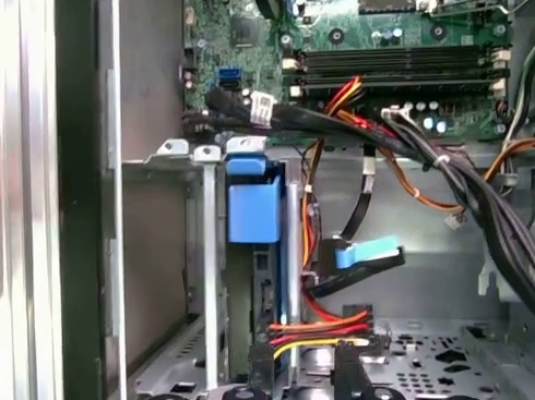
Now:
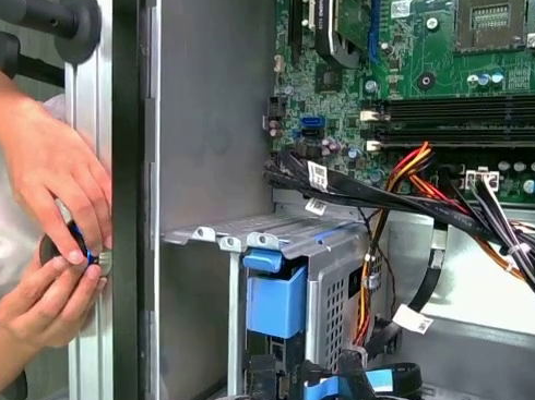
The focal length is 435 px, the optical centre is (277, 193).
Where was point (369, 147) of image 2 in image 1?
[293, 92]
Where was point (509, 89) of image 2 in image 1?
[405, 44]
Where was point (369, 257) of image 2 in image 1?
[309, 188]
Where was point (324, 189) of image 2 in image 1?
[267, 122]
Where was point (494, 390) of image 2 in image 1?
[406, 310]
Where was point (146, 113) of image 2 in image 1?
[101, 15]
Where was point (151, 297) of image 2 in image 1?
[111, 222]
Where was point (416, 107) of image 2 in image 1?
[330, 58]
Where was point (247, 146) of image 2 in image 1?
[167, 94]
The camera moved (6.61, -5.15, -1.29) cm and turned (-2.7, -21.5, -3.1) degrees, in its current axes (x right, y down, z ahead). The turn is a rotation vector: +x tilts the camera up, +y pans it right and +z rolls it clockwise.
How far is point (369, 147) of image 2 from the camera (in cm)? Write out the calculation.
In image 1: (293, 92)
Lens distortion: small
With the camera's turn undone = (293, 92) rotated by (2.7, 21.5, 3.1) degrees = (475, 65)
Disparity in x = 475 - 369 = 106 px
Pixels from centre = 475 - 277 = 198 px
Depth = (focal length · move right - pixels from centre · move ahead) / disparity = (435 · 6.61 - 198 · (-1.29)) / 106 = (2875.35 - (-255.42)) / 106 = 3130.77 / 106 = 29.5 cm
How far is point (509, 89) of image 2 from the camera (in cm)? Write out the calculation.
In image 1: (405, 44)
Lens distortion: small
With the camera's turn undone = (405, 44) rotated by (2.7, 21.5, 3.1) degrees = (632, -2)
Disparity in x = 632 - 509 = 123 px
Pixels from centre = 632 - 277 = 355 px
Depth = (focal length · move right - pixels from centre · move ahead) / disparity = (435 · 6.61 - 355 · (-1.29)) / 123 = (2875.35 - (-457.95)) / 123 = 3333.3 / 123 = 27.1 cm
